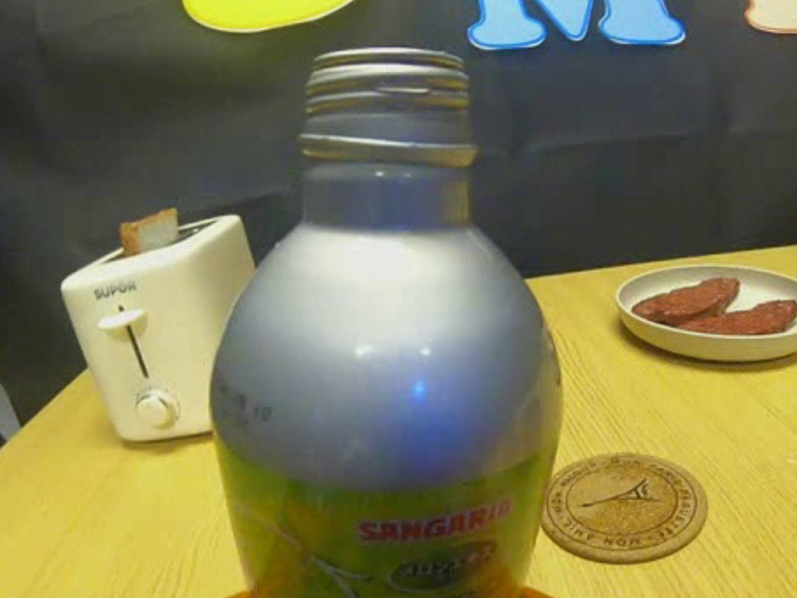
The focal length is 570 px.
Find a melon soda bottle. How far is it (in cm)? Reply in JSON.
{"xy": [382, 397], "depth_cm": 7.6}
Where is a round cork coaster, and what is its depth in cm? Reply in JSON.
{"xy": [624, 505], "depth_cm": 24.6}
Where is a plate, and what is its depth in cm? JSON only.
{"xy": [733, 348], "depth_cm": 34.9}
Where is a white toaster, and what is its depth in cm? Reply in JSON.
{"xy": [149, 300], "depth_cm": 34.7}
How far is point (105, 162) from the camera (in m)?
0.62
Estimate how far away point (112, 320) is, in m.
0.34
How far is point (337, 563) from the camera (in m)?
0.09
